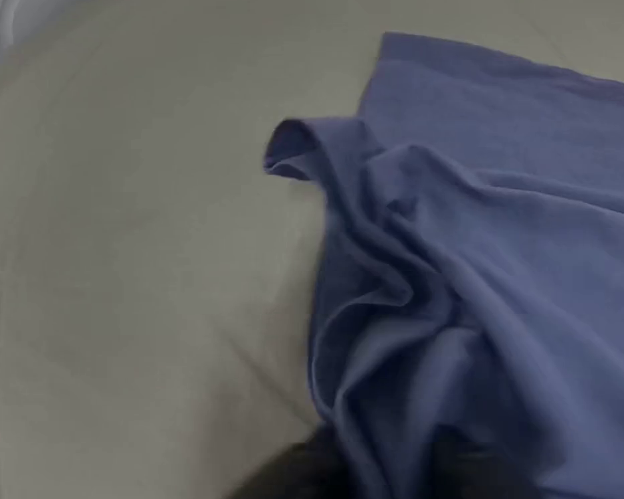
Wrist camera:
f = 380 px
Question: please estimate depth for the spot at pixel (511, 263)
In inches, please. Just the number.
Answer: 6.4

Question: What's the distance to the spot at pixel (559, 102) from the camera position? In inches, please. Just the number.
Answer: 9.0

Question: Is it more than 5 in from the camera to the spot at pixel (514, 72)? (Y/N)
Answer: Y

